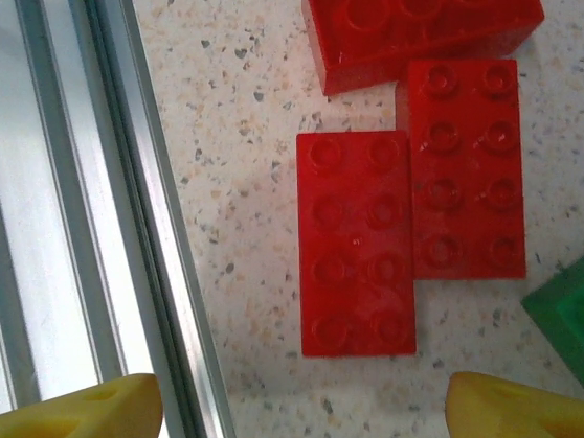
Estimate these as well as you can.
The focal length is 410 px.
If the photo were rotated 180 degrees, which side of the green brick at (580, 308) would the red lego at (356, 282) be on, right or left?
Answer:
Right
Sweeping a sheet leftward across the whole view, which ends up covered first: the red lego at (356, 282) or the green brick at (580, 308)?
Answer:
The green brick
